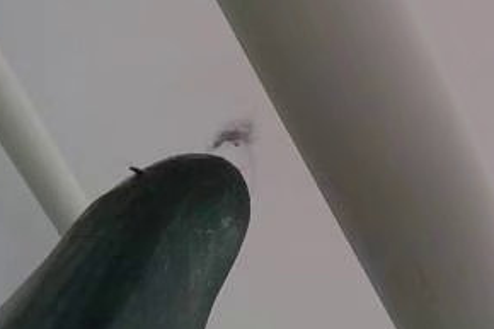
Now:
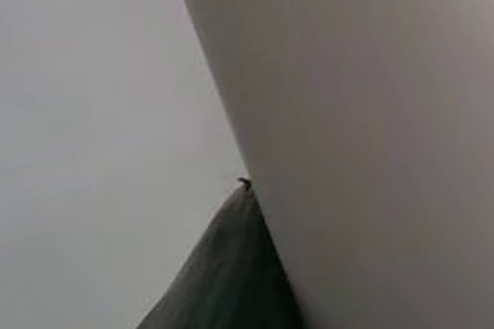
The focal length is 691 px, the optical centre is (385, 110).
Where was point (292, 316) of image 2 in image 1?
on the gripper
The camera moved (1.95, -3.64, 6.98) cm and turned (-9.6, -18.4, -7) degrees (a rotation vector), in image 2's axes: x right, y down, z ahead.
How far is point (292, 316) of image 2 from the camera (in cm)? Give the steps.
In image 1: it moves with the camera, so can't triangulate
Depth ≈ 7.3 cm
